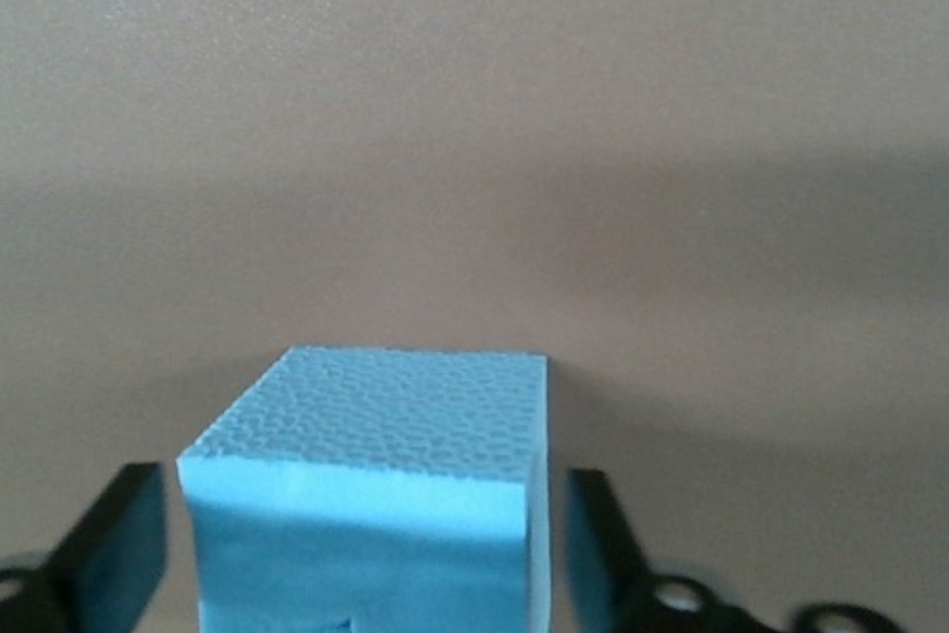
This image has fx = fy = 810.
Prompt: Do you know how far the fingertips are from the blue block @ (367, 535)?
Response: approx. 1.3in

